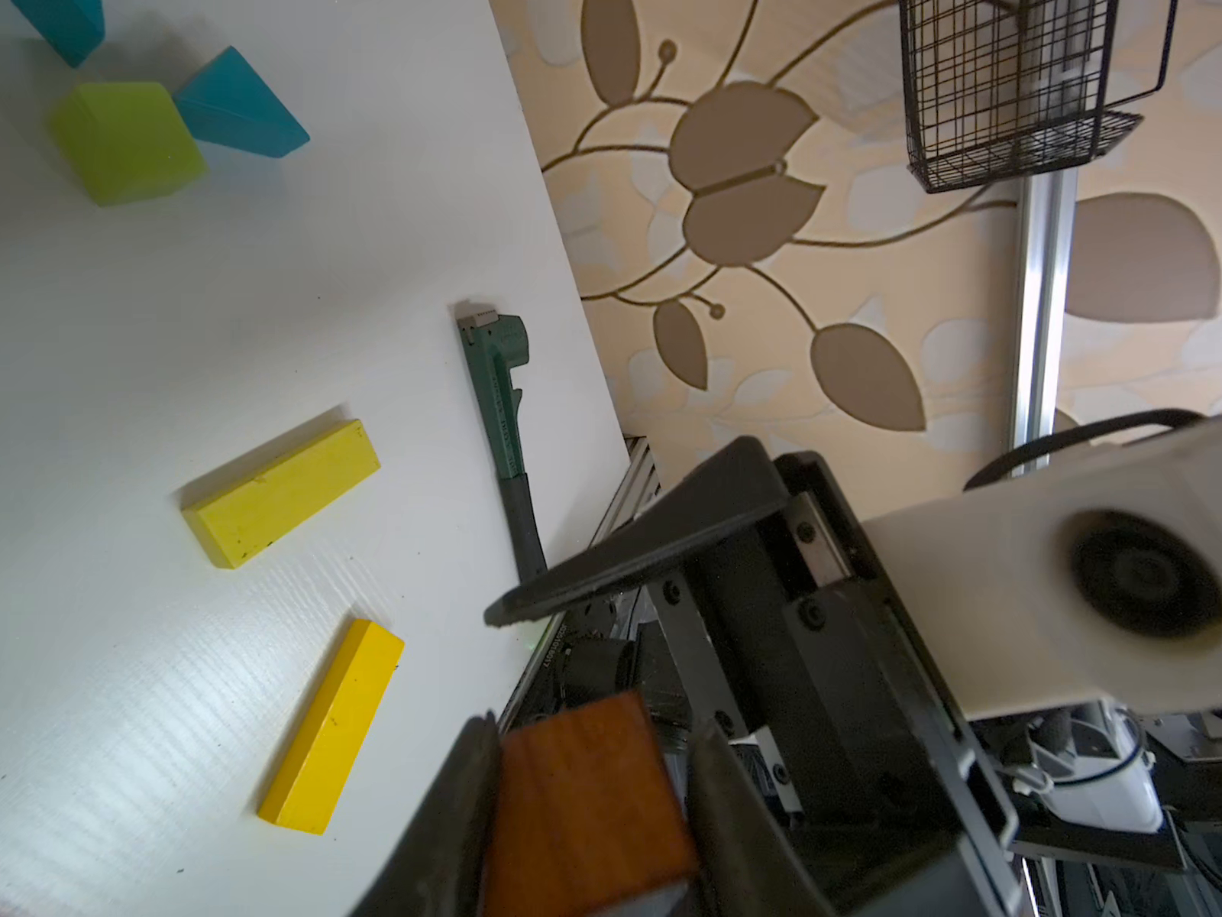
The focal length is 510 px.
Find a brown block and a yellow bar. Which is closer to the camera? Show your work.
Brown block: pixel (589, 835), depth ≈ 7.6 cm
Yellow bar: pixel (314, 772), depth ≈ 24.3 cm
Compare the depths: 7.6 < 24.3
Answer: brown block
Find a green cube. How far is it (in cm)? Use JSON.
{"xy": [115, 125], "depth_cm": 18.4}
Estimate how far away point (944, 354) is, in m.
0.516
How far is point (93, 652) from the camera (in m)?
0.188
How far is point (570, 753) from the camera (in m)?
0.087
